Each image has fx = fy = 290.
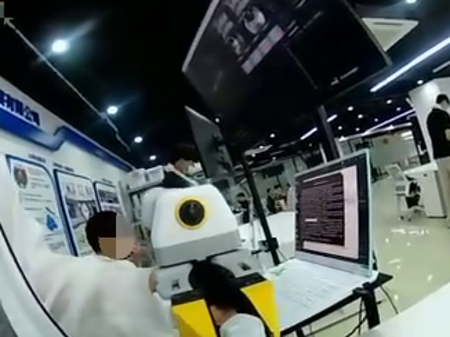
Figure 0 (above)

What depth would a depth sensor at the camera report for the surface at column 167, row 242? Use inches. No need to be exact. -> 9 inches, roughly.
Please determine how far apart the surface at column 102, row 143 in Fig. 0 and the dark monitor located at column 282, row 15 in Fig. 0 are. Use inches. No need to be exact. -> I get 140 inches.
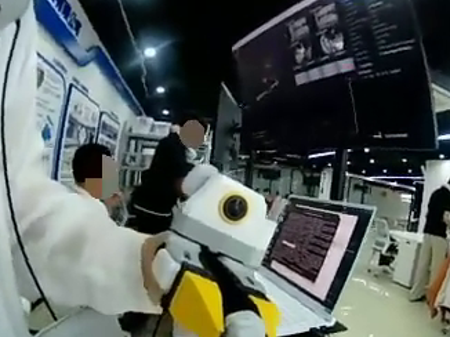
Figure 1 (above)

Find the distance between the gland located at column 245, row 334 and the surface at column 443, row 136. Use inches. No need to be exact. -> Estimated: 212 inches.
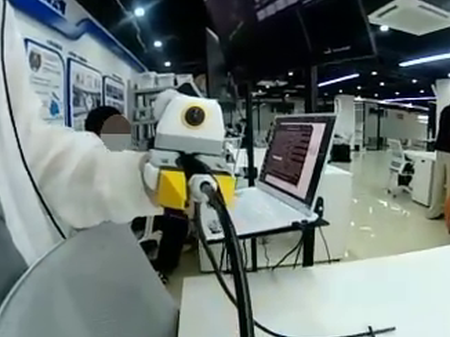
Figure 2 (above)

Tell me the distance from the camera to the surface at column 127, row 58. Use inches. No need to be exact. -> Somewhere near 148 inches.
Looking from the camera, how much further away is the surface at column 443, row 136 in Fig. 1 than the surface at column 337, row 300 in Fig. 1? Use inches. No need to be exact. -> That's about 136 inches.
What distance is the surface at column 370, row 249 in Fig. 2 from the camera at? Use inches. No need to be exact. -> Its depth is about 97 inches.
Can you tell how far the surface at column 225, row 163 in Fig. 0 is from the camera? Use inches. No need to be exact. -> Maybe 60 inches.
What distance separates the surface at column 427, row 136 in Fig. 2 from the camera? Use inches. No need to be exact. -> 196 inches from the camera.
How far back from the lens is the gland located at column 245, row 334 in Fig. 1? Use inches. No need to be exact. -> Its depth is about 4 inches.
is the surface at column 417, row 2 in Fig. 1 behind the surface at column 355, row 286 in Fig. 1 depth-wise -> No
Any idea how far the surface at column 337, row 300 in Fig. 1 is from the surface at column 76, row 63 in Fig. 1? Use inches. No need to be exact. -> About 103 inches.
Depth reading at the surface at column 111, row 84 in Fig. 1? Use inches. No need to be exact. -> It's about 125 inches away.
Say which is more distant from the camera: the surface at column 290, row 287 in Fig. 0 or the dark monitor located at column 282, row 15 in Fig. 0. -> It's the surface at column 290, row 287 in Fig. 0.
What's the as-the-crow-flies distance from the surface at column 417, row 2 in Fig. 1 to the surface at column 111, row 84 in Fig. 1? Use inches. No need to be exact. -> Estimated: 126 inches.
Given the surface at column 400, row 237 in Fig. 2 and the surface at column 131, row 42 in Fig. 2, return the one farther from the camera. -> The surface at column 131, row 42 in Fig. 2 is the more distant one.
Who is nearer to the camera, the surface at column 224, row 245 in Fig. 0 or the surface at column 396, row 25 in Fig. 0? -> I'd say the surface at column 224, row 245 in Fig. 0.
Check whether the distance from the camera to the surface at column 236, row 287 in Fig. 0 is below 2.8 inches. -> No
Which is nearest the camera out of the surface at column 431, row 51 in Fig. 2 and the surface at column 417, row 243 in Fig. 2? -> I'd say the surface at column 417, row 243 in Fig. 2.
